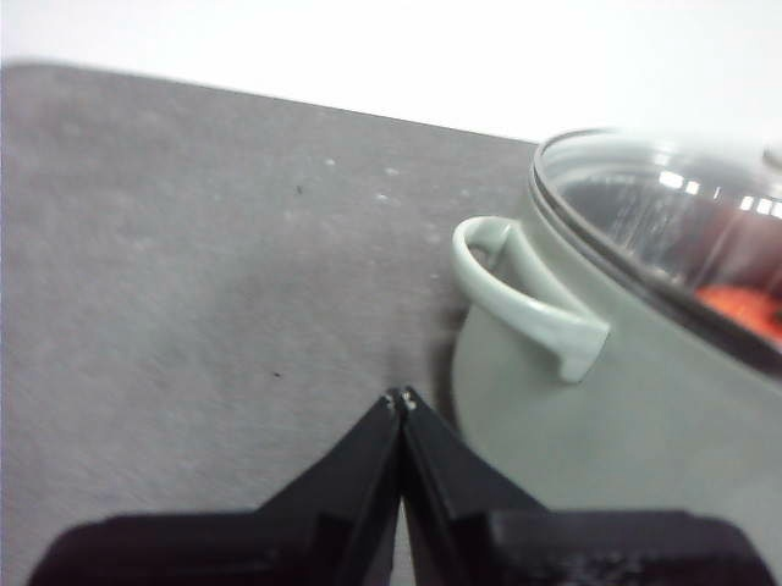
Query: How far to the side of the end effector does the steamer at column 538, row 415 lie? In cm, please. A rough figure will do.
Result: 5 centimetres to the right
Query: How far to the side of the end effector does the lid at column 684, row 220 lie? In cm, please. A rough figure will do.
Result: 16 centimetres to the right
Query: find the forward offset of the lid at column 684, row 220 from the fingertips along the approach axis
In cm, please. A rough figure will do.
Result: 20 centimetres
Query: Per the end effector's camera, does it need to go up or down to point at the steamer at column 538, row 415?
Result: down
Query: How deep is the steamer at column 538, row 415 relative to the fingertips, in the gripper's pointing direction? In cm, please. A rough figure will do.
Result: 6 centimetres
